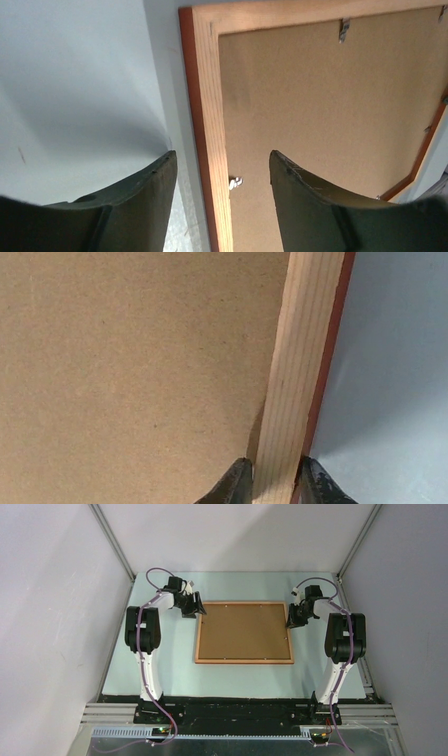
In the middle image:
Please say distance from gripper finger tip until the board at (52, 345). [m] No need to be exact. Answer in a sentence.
The Euclidean distance from the gripper fingertips to the board at (52, 345) is 0.10 m.
